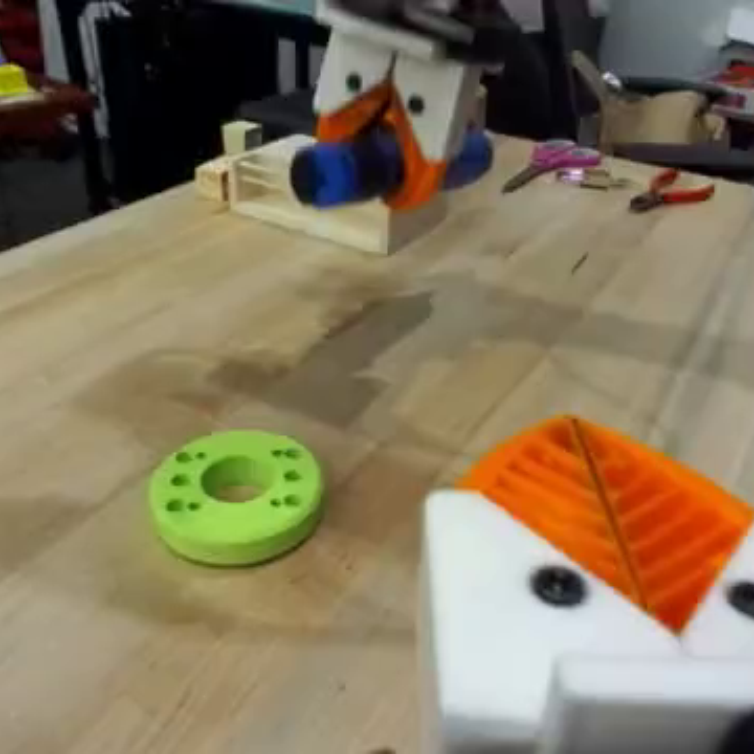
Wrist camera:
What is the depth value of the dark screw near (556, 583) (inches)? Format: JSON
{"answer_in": 4}

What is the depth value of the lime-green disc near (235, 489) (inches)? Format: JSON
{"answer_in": 16}

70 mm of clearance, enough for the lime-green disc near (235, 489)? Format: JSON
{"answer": false}

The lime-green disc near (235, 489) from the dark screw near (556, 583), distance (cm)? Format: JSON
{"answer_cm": 32}

